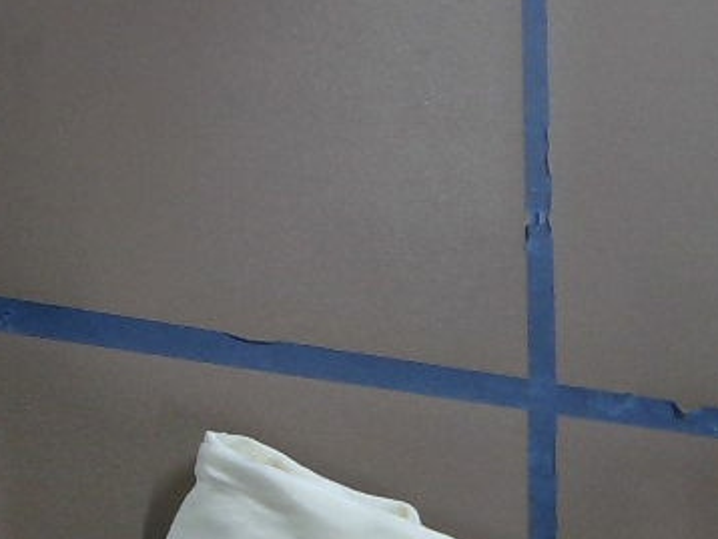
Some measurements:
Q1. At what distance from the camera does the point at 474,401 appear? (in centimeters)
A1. That's 29.4 centimeters.

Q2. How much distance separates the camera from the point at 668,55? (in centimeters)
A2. That's 36.3 centimeters.

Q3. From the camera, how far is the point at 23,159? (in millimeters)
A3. About 270 millimeters from the camera.

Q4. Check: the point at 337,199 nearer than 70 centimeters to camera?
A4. yes

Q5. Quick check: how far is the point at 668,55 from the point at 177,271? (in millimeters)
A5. Estimated: 210 millimeters.

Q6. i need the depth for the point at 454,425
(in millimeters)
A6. Looks like 287 millimeters.

